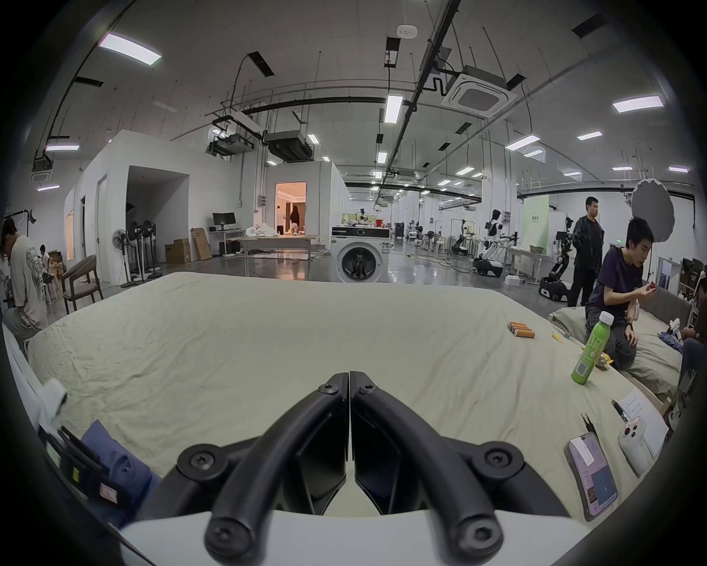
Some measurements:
**Question:** Which object, pixel (273,189) or pixel (326,154), has more distance to the camera?
**Answer:** pixel (326,154)

**Question:** Between pixel (256,181) and pixel (458,222), which is at greater depth?
**Answer:** pixel (458,222)

**Question:** Could you estimate how far pixel (521,340) is from the camera?
**Answer:** 0.49 meters

**Question:** How far away from the viewer does pixel (239,244) sit?
**Answer:** 5.70 meters

**Question:** In this picture, how far from the camera is pixel (373,110)?
**Answer:** 5.56 meters

